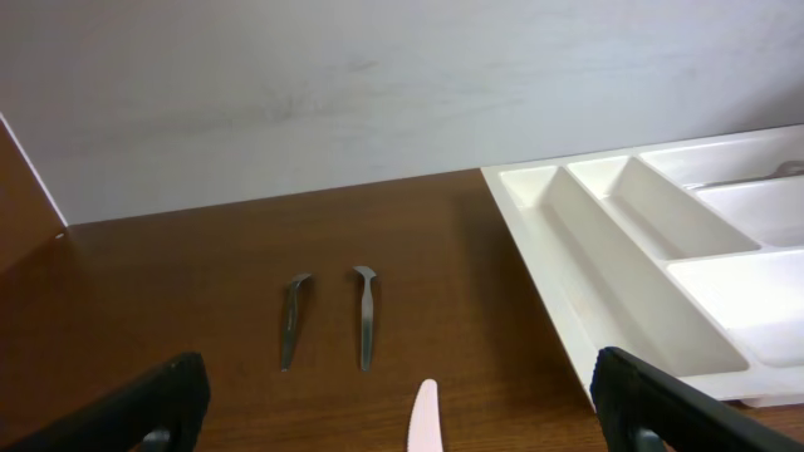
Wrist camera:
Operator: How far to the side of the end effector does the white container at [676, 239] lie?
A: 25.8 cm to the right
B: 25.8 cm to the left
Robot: A
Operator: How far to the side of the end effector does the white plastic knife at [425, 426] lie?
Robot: 1.5 cm to the right
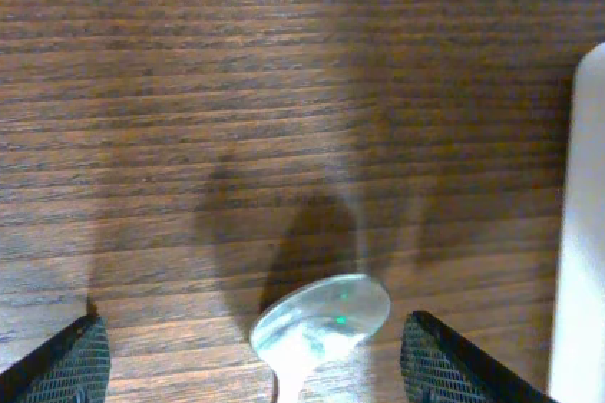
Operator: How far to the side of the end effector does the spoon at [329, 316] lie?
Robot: 1.7 cm to the right
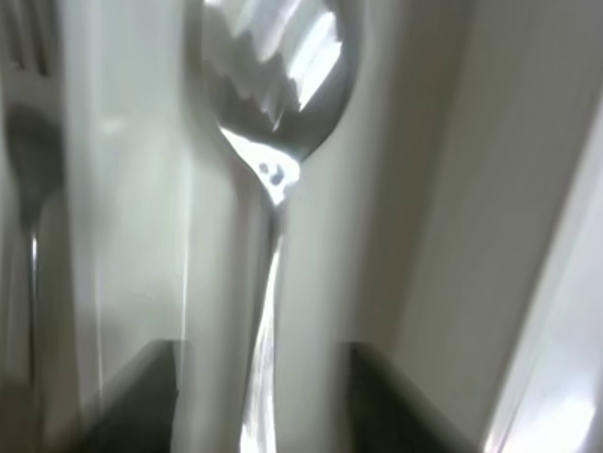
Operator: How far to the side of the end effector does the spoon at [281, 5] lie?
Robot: 0.7 cm to the right
